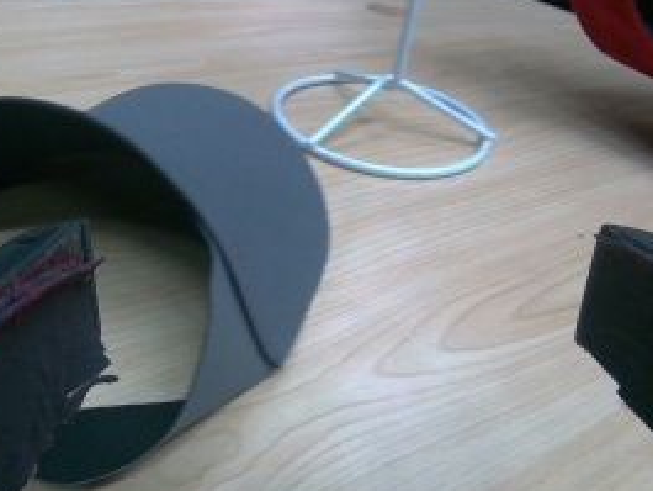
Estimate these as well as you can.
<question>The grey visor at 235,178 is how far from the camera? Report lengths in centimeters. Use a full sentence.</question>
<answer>From the viewpoint of this photo, the grey visor at 235,178 is 21.8 centimeters away.</answer>
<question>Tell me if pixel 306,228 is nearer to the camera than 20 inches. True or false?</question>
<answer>True</answer>
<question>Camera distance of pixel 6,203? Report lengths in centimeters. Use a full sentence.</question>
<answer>The range from the camera to pixel 6,203 is 22.4 centimeters.</answer>
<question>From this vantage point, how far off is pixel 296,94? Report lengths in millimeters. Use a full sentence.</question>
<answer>The depth of pixel 296,94 is 359 millimeters.</answer>
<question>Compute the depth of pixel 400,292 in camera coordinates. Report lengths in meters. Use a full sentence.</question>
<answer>Pixel 400,292 is at a depth of 0.219 meters.</answer>
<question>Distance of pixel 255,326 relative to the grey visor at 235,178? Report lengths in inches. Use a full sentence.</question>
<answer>The direct distance between the grey visor at 235,178 and pixel 255,326 works out to 3.0 inches.</answer>
